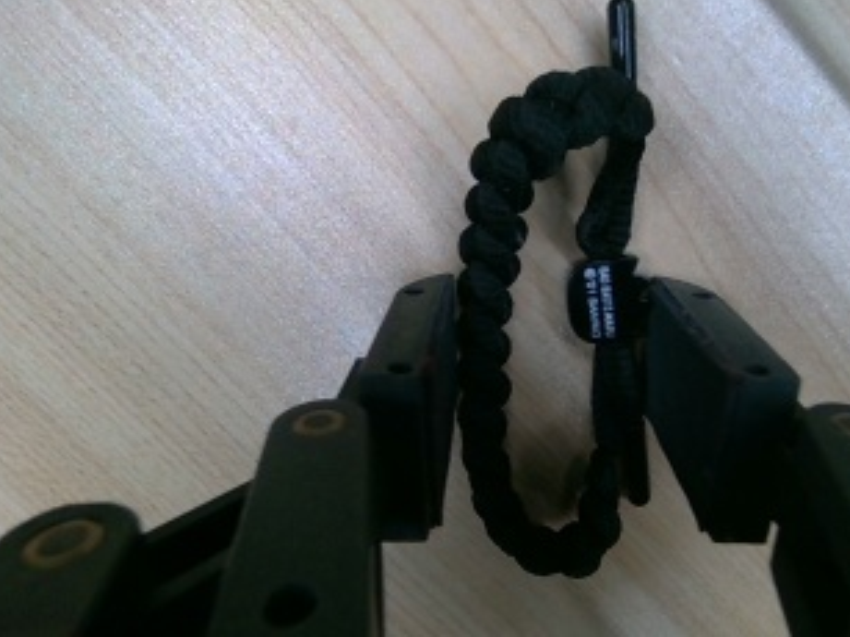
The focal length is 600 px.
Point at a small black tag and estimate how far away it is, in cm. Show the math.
Location: (604, 283)
Edge pixels: (604, 261), (604, 342)
Size in pixels = 342 - 261 = 81 px
Actual size ≈ 1.3 cm
Distance from the camera = focal length × actual size / size in pixels = 600 × 1.3 / 81 = 9.6 cm
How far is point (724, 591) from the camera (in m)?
0.117
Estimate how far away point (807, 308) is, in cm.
10.6
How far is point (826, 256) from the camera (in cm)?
10.4
